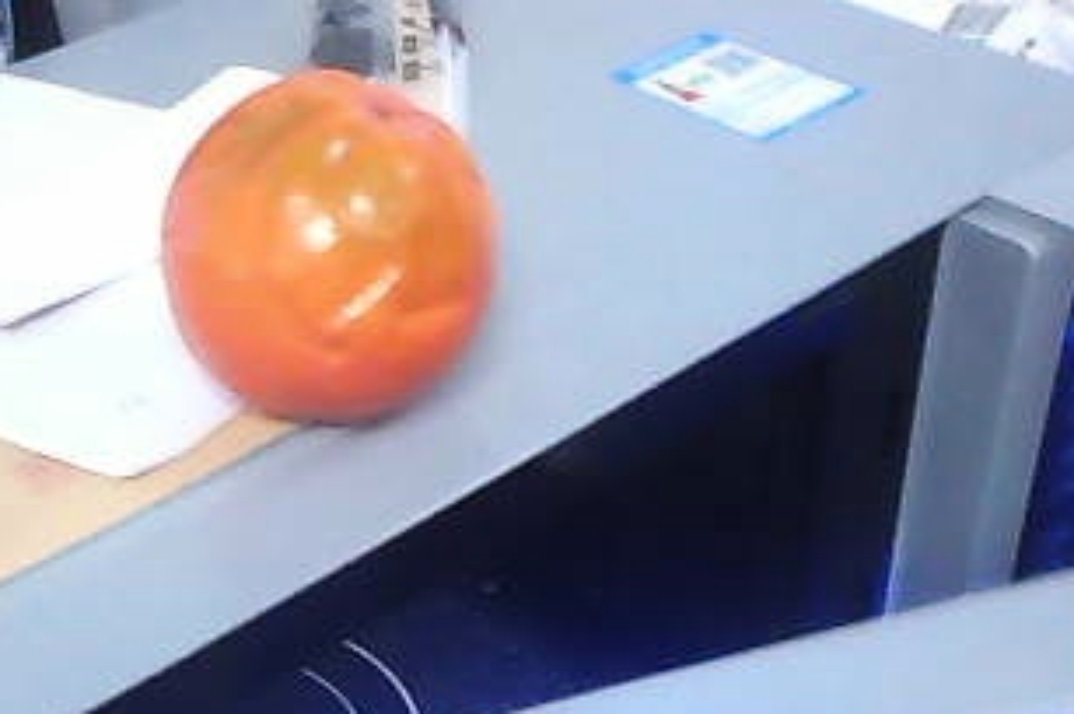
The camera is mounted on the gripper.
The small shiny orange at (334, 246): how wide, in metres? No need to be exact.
Probably around 0.07 m.
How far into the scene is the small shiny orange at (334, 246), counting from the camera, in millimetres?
About 333 mm.
